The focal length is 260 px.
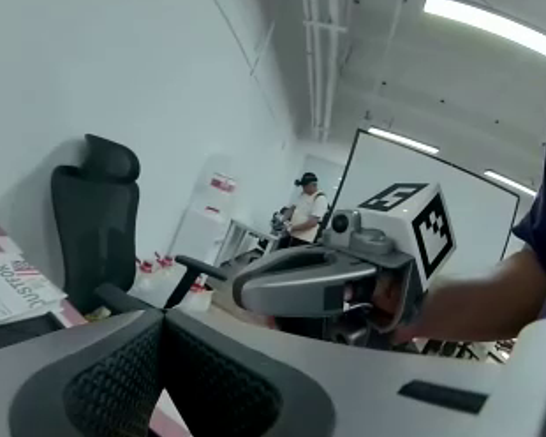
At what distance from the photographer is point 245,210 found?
3.366 m

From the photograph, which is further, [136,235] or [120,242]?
[136,235]

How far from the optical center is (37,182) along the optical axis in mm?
675

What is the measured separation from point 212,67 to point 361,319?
1665 mm

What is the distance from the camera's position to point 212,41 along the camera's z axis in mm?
1374

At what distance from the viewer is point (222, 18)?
138.2 cm

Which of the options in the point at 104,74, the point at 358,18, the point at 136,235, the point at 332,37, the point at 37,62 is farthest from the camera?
the point at 358,18

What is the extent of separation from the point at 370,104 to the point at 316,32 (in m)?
2.381

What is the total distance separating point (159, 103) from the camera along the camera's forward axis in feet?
3.797

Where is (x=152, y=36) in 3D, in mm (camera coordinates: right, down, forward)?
(-476, -815, 923)

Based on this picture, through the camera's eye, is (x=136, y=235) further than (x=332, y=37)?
No

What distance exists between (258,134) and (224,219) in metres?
1.190

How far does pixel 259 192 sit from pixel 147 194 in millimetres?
2339

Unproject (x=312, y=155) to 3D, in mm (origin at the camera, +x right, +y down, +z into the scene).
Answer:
(685, -1019, 4586)

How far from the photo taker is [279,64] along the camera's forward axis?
8.439ft

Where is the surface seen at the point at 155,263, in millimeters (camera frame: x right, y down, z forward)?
(-647, 277, 1430)

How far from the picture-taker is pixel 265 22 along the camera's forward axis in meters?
1.940

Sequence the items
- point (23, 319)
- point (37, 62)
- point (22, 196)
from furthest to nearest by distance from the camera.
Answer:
point (22, 196), point (37, 62), point (23, 319)

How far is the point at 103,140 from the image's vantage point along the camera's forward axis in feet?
2.719

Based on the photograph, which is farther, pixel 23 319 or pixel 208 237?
pixel 208 237

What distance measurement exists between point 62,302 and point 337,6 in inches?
96.85

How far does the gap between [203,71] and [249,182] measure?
171.9cm

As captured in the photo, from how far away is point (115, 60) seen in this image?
79.5 centimetres
